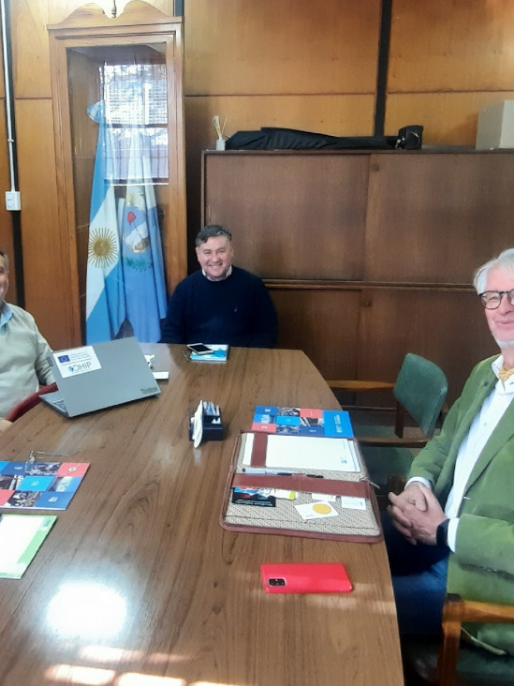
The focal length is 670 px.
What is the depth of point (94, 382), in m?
2.115
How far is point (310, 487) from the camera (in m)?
1.504
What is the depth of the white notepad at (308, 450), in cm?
169.2
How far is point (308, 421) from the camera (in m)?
1.921
